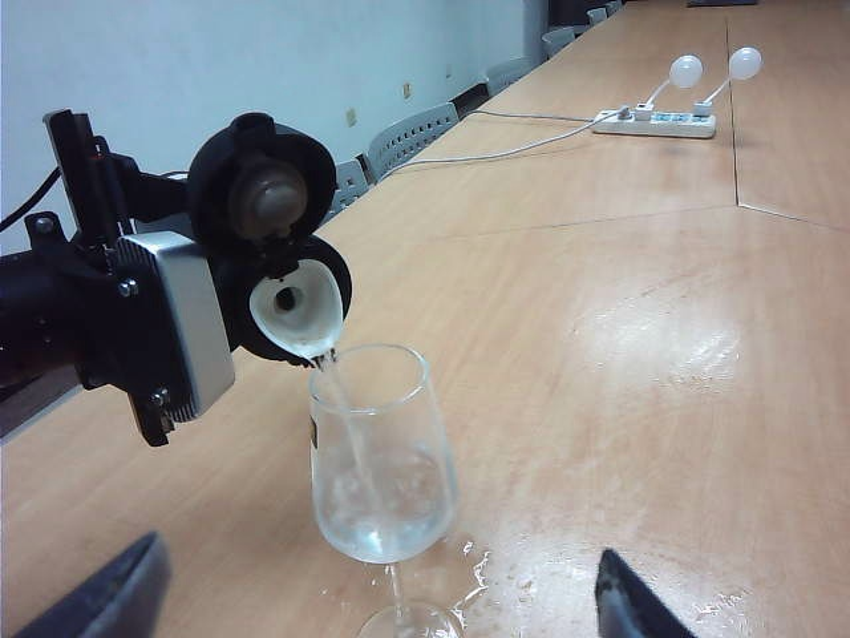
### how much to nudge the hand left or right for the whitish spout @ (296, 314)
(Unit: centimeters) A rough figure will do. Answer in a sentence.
I need to move sideways to line up with the whitish spout @ (296, 314), and the move is 6 cm left.

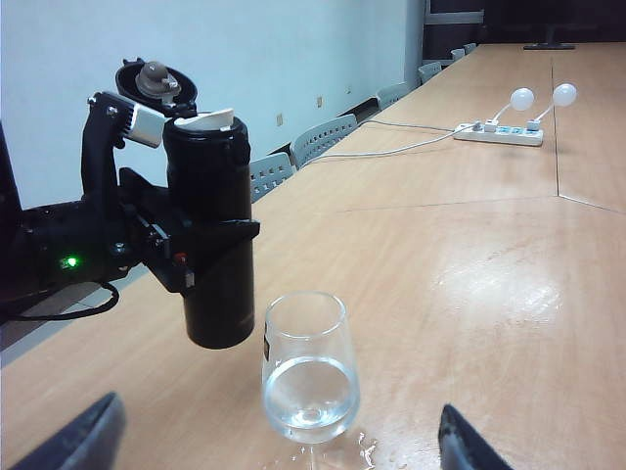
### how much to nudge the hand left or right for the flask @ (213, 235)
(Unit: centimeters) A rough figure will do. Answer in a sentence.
I need to move sideways to line up with the flask @ (213, 235), and the move is 8 cm left.

